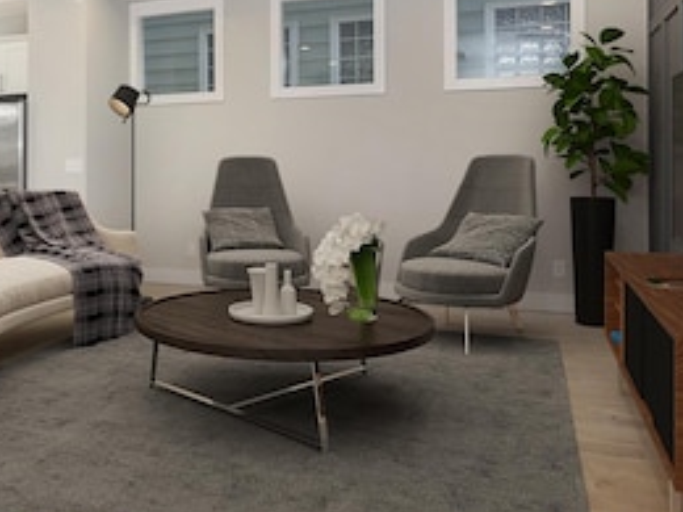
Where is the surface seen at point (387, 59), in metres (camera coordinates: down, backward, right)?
(-1.56, -6.06, 0.33)

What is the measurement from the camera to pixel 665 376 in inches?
99.2

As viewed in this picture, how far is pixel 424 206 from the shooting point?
6.17m

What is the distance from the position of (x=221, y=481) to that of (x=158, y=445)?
398 mm

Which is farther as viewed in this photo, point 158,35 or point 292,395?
point 158,35

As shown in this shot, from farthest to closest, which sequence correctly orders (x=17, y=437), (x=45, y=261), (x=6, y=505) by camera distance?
(x=45, y=261) → (x=17, y=437) → (x=6, y=505)

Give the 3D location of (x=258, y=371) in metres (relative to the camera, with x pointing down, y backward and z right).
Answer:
(0.56, -3.94, -0.44)

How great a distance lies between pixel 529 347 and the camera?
482 cm

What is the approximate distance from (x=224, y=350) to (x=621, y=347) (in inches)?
67.9

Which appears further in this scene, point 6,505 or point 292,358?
point 292,358

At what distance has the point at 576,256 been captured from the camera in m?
5.54

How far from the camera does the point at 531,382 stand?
13.4 feet

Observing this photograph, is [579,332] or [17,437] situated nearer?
[17,437]

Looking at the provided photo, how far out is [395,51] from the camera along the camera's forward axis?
19.8 ft

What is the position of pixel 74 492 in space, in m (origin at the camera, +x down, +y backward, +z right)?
(0.76, -2.47, -0.87)

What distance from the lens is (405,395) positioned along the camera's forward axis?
3.72 m

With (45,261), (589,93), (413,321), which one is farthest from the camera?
(589,93)

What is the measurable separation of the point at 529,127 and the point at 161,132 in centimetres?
300

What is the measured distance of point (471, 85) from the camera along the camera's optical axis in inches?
234

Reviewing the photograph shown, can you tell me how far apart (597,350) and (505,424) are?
1609mm

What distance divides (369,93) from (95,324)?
294 centimetres

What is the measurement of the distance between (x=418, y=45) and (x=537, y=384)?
2.96m

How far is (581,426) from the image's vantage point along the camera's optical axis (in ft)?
11.4
